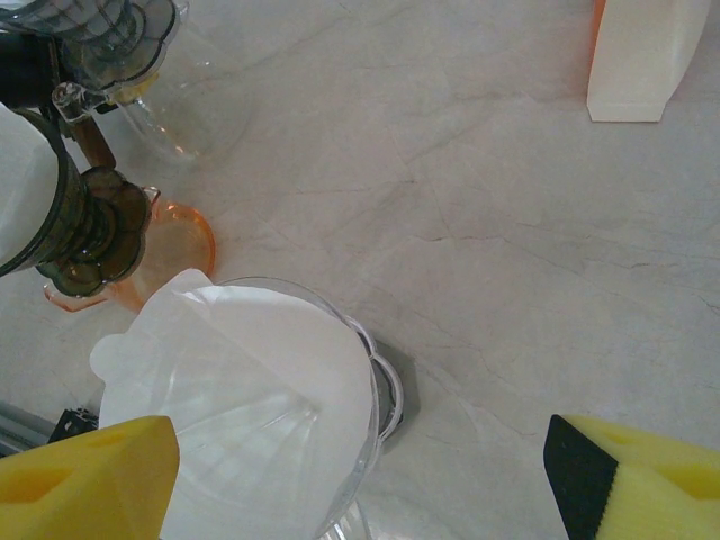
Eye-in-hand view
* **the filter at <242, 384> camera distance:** 20.5 cm
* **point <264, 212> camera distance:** 39.1 cm
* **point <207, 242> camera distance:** 39.6 cm
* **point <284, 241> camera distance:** 37.9 cm
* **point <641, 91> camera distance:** 31.1 cm
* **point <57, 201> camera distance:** 23.9 cm
